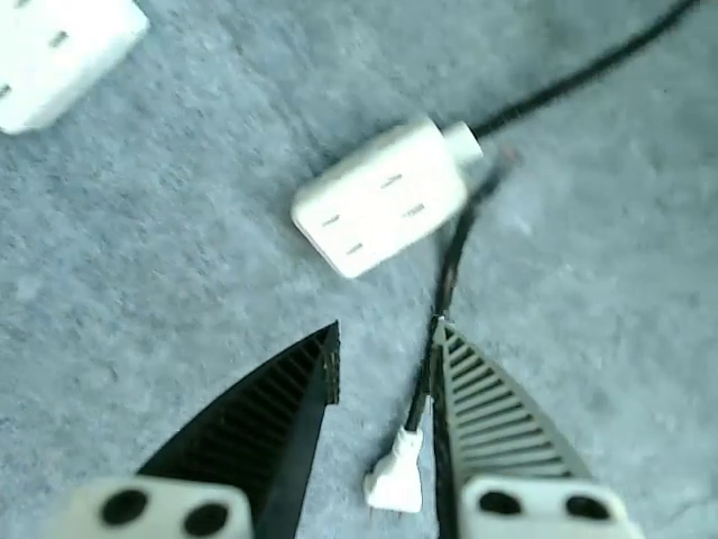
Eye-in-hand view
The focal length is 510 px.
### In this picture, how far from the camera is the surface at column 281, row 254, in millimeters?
174 mm

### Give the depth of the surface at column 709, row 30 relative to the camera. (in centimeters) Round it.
14 cm

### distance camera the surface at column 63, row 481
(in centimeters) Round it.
22 cm

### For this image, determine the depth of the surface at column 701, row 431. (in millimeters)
204 mm

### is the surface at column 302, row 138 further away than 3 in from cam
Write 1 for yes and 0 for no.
1

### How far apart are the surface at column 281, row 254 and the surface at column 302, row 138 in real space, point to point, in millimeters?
40 mm

